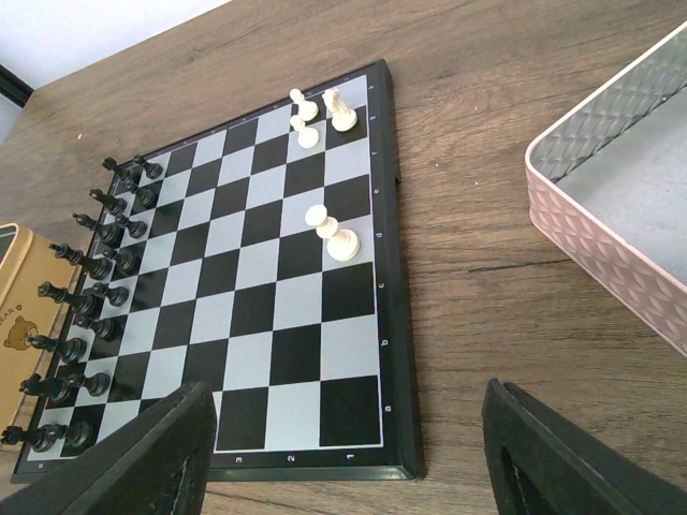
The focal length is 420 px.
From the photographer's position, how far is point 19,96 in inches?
28.20

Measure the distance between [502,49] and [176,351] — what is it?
30.0cm

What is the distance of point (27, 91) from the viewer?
0.723m

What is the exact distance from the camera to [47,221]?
461 mm

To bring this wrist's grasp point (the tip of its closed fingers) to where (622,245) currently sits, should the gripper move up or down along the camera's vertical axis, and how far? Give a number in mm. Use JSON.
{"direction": "up", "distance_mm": 39}

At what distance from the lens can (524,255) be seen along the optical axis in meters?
0.218

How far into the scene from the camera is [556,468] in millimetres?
64

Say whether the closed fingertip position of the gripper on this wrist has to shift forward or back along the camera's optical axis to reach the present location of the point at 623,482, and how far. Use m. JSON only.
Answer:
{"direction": "back", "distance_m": 0.041}

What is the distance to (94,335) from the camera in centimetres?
31.1

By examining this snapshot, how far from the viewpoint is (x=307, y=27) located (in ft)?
1.353

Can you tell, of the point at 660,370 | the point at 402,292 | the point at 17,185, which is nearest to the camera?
the point at 660,370

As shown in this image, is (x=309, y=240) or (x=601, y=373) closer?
(x=601, y=373)

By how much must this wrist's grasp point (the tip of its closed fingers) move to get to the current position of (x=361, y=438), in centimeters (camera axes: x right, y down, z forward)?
(0.8, 5.0, 10.0)

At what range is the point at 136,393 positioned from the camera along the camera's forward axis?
0.268m

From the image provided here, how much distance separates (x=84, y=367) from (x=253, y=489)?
0.165 metres

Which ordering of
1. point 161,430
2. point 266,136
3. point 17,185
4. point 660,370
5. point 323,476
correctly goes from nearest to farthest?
point 161,430, point 660,370, point 323,476, point 266,136, point 17,185

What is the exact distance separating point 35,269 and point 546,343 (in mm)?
397

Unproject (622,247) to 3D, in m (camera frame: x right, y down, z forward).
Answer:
(0.105, -0.004, 0.155)

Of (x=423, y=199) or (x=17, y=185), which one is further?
(x=17, y=185)

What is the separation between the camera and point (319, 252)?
254mm

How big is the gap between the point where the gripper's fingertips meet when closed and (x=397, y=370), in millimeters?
112

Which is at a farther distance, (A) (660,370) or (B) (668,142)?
(B) (668,142)

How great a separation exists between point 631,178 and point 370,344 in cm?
15.6

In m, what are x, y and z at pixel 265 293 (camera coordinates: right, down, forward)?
(-0.047, 0.022, 0.258)

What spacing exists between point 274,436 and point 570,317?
0.157 metres

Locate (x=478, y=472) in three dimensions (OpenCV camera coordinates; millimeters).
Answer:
(60, 95, 183)

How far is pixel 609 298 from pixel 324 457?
152 mm
